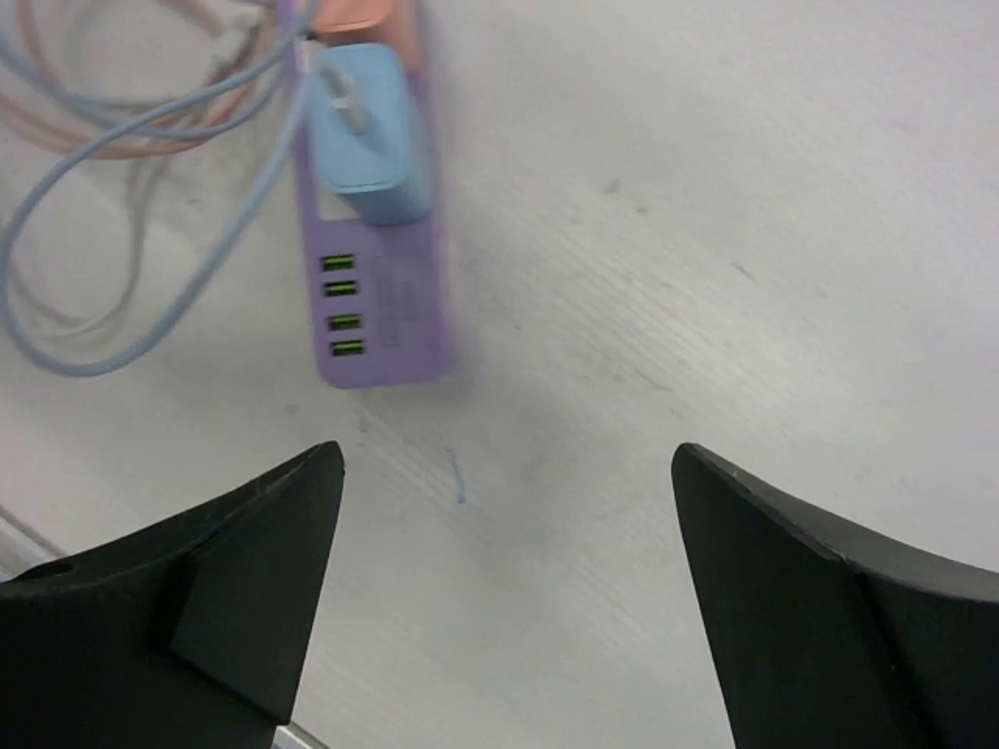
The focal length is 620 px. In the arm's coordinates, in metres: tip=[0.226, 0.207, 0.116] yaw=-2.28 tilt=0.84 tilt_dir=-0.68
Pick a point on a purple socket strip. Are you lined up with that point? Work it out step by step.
Purple socket strip: at (397, 344)
Spot straight below the gripper: (517, 418)
Gap right in the image ≈ -0.042 m
Gap up in the image ≈ 0.029 m
Image right, in the arm's axes = (cos(yaw), sin(yaw)) = (cos(-2.28), sin(-2.28)) = (-0.651, -0.759)
Image up, in the arm's axes = (-sin(yaw), cos(yaw)) = (0.759, -0.651)
Move = gap right * image right + gap up * image up = -0.042 * (-0.651, -0.759) + 0.029 * (0.759, -0.651) = (0.049, 0.013) m
Goal = tip + move = (0.226, 0.207) + (0.049, 0.013) = (0.275, 0.220) m
Length of the move = sqrt(0.049^2 + 0.013^2) = 0.051 m
Lined up (within 0.02 m)? 0.051 >= 0.02, so no
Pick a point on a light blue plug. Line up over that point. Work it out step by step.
Light blue plug: at (372, 159)
Spot straight below the gripper: (517, 418)
Gap right in the image ≈ -0.039 m
Gap up in the image ≈ 0.081 m
Image right, in the arm's axes = (cos(yaw), sin(yaw)) = (cos(-2.28), sin(-2.28)) = (-0.651, -0.759)
Image up, in the arm's axes = (-sin(yaw), cos(yaw)) = (0.759, -0.651)
Move = gap right * image right + gap up * image up = -0.039 * (-0.651, -0.759) + 0.081 * (0.759, -0.651) = (0.087, -0.023) m
Goal = tip + move = (0.226, 0.207) + (0.087, -0.023) = (0.313, 0.184) m
Length of the move = sqrt(0.087^2 + (-0.023)^2) = 0.090 m
Lined up already (within 0.02 m)? 0.090 >= 0.02, so no
